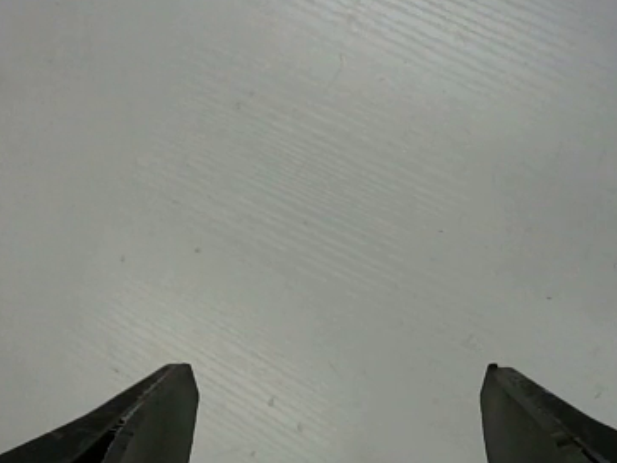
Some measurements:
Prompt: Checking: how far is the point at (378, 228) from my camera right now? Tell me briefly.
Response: Roughly 28.4 cm from the viewpoint.

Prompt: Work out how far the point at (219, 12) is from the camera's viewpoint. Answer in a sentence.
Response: That's 30.6 cm.

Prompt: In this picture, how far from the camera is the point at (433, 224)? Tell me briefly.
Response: 27.7 cm from the camera.

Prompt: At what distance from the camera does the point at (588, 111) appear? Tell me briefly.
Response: Roughly 25.9 cm from the viewpoint.

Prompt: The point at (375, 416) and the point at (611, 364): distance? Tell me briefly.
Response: About 9.8 cm.

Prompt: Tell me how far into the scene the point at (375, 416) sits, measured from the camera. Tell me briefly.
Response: Maybe 28.4 cm.

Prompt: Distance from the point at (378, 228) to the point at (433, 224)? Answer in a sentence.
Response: I get 2.3 cm.

